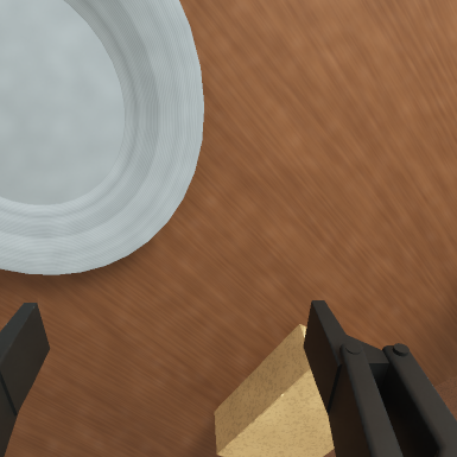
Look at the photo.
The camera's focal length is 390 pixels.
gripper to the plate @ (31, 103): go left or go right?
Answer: Left.
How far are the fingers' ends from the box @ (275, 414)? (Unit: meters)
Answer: About 0.189 m.
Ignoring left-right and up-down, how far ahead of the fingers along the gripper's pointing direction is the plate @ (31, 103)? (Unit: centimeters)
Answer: Approximately 11.1 cm.
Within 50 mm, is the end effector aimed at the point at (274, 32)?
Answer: No
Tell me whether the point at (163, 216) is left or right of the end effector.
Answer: Left, I think.
